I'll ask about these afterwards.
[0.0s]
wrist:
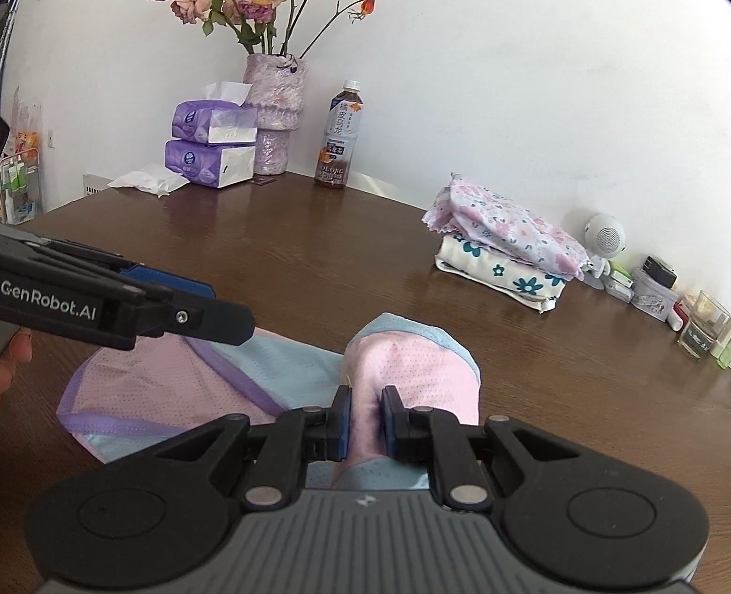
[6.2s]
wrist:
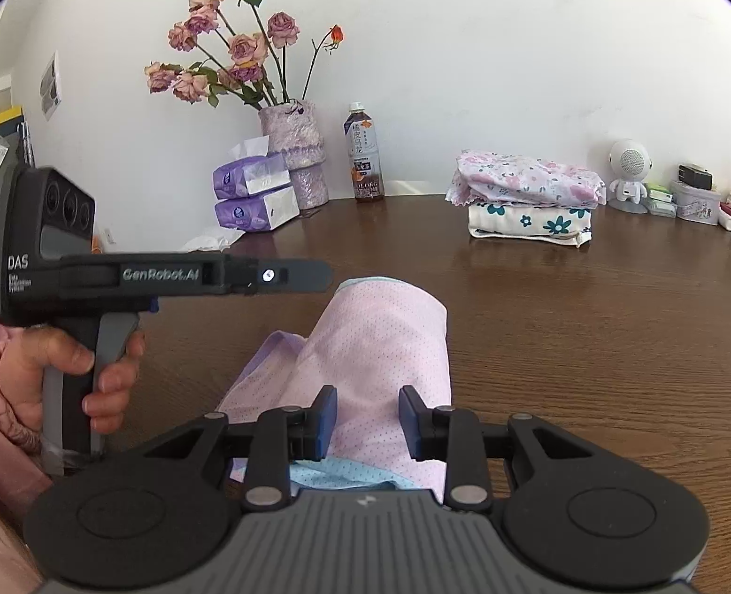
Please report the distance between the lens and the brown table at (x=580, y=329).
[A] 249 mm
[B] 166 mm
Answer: [A]
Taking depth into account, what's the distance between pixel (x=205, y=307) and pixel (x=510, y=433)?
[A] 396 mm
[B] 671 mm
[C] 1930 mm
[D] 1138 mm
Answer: [A]
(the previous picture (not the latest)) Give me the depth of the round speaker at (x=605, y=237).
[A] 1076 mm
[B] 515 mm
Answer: [B]
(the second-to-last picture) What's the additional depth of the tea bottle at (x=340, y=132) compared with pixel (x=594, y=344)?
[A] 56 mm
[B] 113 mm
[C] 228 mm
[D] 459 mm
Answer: [C]
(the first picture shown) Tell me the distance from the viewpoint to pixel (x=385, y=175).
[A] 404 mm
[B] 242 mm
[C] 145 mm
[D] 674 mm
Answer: [D]
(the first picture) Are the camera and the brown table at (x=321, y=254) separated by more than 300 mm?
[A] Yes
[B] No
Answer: [A]
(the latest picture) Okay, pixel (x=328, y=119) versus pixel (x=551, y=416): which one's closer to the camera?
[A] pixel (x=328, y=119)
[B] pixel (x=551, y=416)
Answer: [B]
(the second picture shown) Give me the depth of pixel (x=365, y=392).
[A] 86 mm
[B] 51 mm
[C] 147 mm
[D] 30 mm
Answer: [C]
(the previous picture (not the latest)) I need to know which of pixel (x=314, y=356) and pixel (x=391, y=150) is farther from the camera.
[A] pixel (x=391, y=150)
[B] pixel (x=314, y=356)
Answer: [A]
